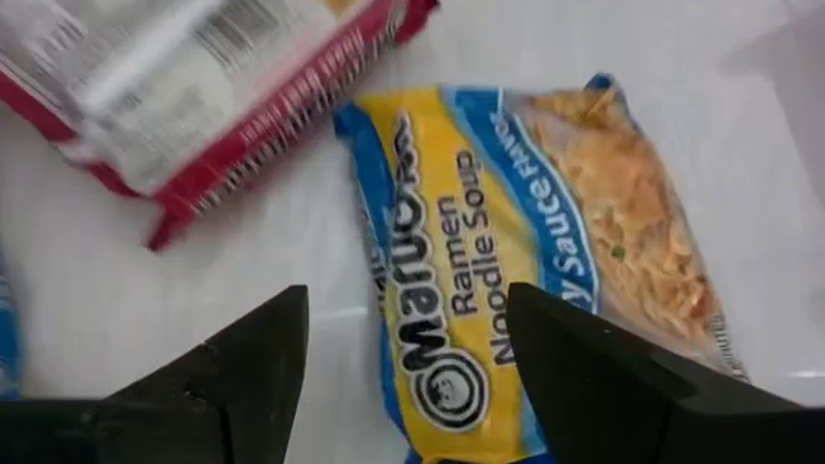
- the packet @ (534,264) lateral position vs fingertips: right: 1.7 inches
- the packet @ (534,264) depth along approach from the jaw tips: 1.3 inches
